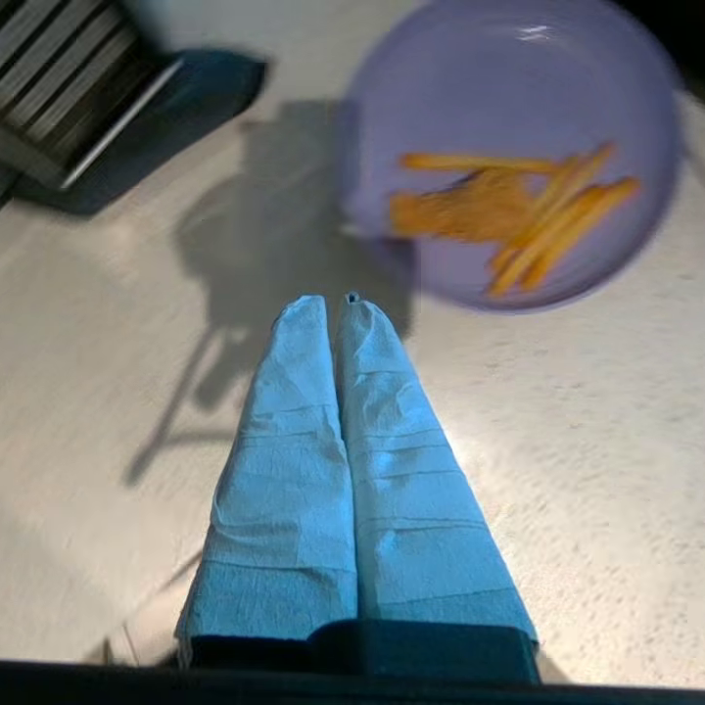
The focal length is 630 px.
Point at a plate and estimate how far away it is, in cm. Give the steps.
Position in the image: (532, 79)
Opposite edges: (341, 156), (681, 156)
Span in pixels = 681 - 341 = 340 px
Actual span ≈ 19.4 cm
Depth = focal length × actual span / span in pixels = 630 × 19.4 / 340 = 35.9 cm
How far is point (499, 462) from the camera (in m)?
0.39
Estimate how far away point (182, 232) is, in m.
0.42
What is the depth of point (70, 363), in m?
0.42
